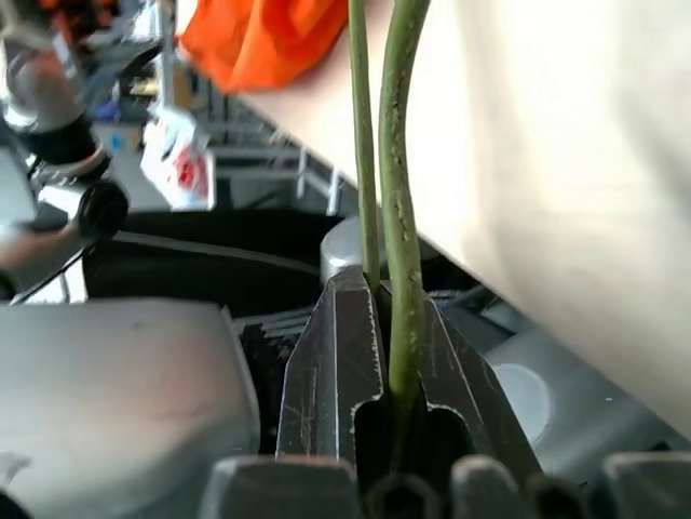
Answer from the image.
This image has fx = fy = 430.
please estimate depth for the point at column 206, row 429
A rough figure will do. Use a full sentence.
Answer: The point at column 206, row 429 appears at a camera distance of 25 centimetres.
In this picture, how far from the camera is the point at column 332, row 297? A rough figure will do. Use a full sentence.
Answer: The point at column 332, row 297 sits 8 centimetres from the camera.
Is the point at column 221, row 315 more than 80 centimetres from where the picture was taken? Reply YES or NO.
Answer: NO.
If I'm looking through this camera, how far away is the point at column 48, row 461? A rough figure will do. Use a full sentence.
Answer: The camera sees the point at column 48, row 461 at a depth of 22 centimetres.
